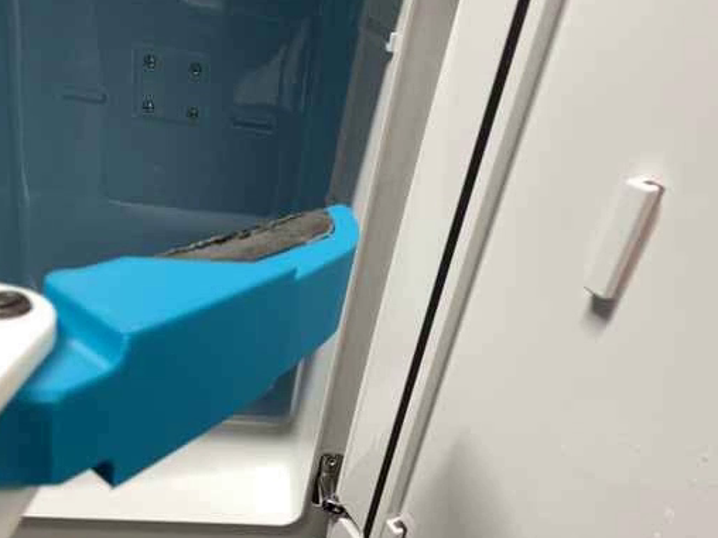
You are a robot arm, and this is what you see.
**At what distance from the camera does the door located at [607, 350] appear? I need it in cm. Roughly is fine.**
Maybe 18 cm.

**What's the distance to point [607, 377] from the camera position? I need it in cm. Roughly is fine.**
18 cm or so.

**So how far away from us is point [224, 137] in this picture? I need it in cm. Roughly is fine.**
It's about 44 cm away.

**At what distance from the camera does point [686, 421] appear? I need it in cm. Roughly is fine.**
Approximately 17 cm.

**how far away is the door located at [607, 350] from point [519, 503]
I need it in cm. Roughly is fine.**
About 7 cm apart.

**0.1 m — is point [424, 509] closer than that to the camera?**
No.

